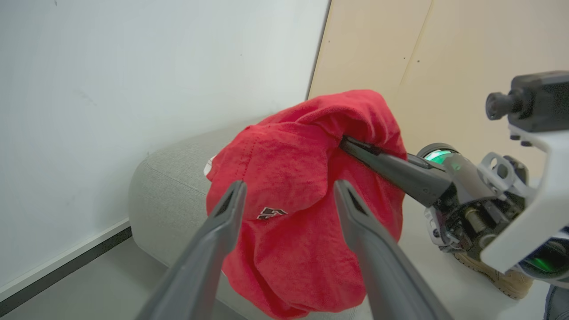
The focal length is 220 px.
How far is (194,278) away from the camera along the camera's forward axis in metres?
0.064

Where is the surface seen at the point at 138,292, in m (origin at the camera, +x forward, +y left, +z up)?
(0.524, 0.363, -0.304)

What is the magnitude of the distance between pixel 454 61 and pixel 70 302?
1.797m

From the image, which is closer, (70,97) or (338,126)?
(338,126)

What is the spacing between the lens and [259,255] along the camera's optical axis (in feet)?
0.605

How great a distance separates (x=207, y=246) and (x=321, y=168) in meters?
0.093

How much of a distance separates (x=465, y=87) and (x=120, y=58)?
5.001ft

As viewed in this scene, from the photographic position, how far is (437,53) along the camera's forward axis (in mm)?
1155

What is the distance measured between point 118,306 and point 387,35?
165.8 centimetres

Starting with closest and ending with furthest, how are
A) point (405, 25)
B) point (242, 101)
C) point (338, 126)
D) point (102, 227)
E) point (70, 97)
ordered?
1. point (338, 126)
2. point (70, 97)
3. point (102, 227)
4. point (242, 101)
5. point (405, 25)

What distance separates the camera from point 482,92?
1.111m

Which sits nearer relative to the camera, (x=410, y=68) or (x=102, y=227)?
(x=102, y=227)

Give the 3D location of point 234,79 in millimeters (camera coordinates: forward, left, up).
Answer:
(839, 193, 352)

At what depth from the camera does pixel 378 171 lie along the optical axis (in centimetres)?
16.6

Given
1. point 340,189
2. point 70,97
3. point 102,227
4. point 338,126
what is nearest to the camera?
point 340,189

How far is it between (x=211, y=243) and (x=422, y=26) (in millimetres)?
1551

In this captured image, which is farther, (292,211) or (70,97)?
(70,97)

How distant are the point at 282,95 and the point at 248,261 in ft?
3.802

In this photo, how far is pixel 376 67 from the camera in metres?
1.322

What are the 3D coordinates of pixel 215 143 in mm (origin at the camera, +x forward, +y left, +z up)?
(542, 172, 66)

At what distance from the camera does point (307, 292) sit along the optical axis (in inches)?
7.22

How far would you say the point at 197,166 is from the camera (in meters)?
0.460

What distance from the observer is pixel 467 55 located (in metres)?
1.097
